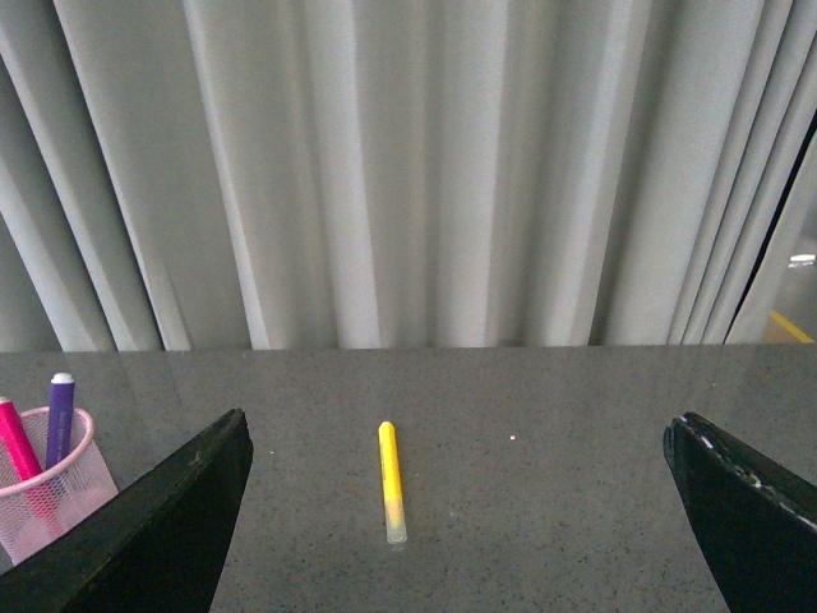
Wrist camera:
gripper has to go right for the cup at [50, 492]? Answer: Nope
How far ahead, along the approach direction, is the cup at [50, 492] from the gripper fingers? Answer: ~16.6 centimeters
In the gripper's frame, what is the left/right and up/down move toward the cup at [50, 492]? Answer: Left by 26.1 centimeters and down by 21.7 centimeters
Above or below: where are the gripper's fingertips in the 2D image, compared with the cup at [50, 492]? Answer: Above
